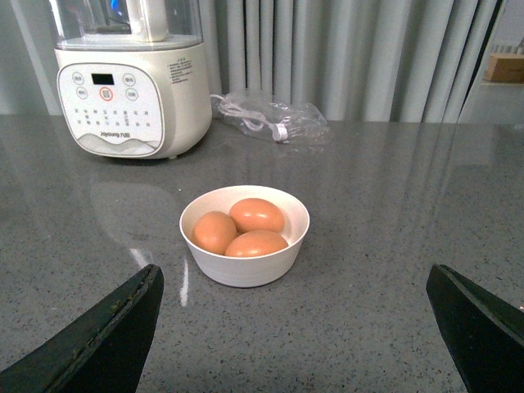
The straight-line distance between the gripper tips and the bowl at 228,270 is 17.4 centimetres.
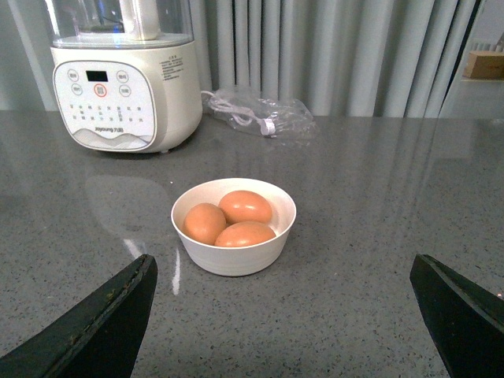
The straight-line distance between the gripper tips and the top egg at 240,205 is 22.4 centimetres.
